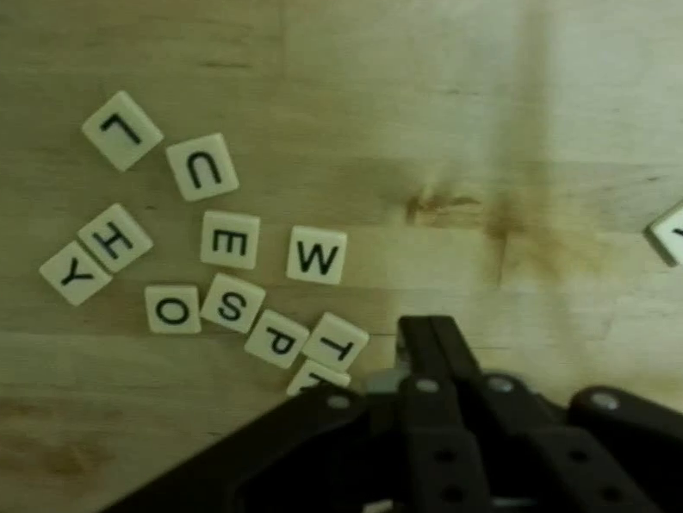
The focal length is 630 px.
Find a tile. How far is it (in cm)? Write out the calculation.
Position in the image: (198, 157)
Opposite edges: (193, 140), (212, 196)
Span in the image = sqrt((212 - 193)**2 + (196 - 140)**2) = 59 px
True span ~ 1.8 cm
Distance = focal length * true span / span in the image = 630 * 1.8 / 59 = 19.2 cm
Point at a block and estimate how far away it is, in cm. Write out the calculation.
Position in the image: (121, 131)
Opposite edges: (100, 150), (144, 113)
Span in the image = sqrt((144 - 100)**2 + (150 - 113)**2) = 57 px
True span ~ 1.9 cm
Distance = focal length * true span / span in the image = 630 * 1.9 / 57 = 21.0 cm
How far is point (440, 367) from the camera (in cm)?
13.8
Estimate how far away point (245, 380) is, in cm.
24.4
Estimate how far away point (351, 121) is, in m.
0.197
